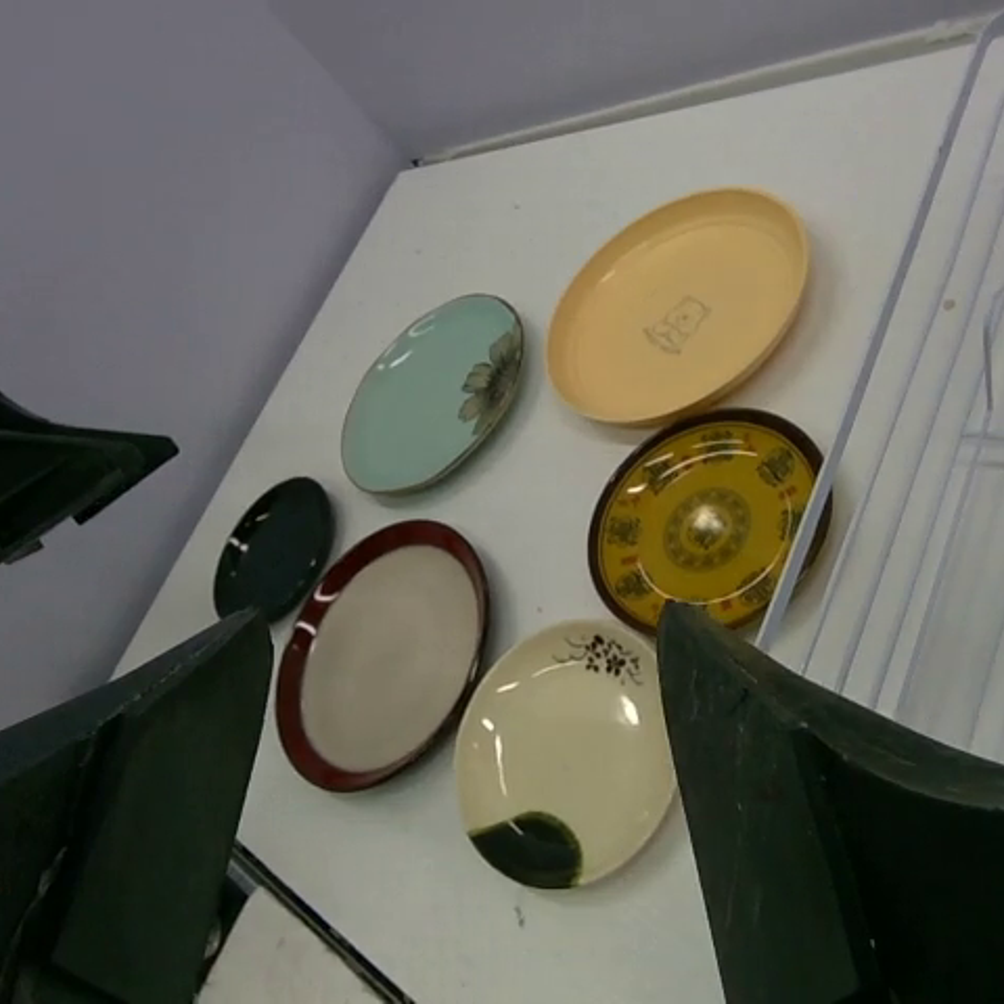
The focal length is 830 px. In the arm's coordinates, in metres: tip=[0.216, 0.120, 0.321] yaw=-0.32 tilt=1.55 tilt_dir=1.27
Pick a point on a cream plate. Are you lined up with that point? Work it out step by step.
Cream plate: pixel (565, 774)
Going straight down, the gripper lands at: (910, 915)
Gap right in the picture ≈ -0.161 m
Gap up in the picture ≈ 0.095 m
Picture right, in the arm's axes = (cos(yaw), sin(yaw)) = (cos(-0.32), sin(-0.32)) = (0.949, -0.315)
Picture up, in the arm's axes = (-sin(yaw), cos(yaw)) = (0.315, 0.949)
Move = gap right × picture right + gap up × picture up = -0.161 × (0.949, -0.315) + 0.095 × (0.315, 0.949) = (-0.123, 0.141) m
New position = tip + move = (0.216, 0.120) + (-0.123, 0.141) = (0.093, 0.261) m
Distance to move = √((-0.123)² + 0.141²) = 0.187 m
Lined up (within 0.02 m)? 0.187 ≥ 0.02, so no
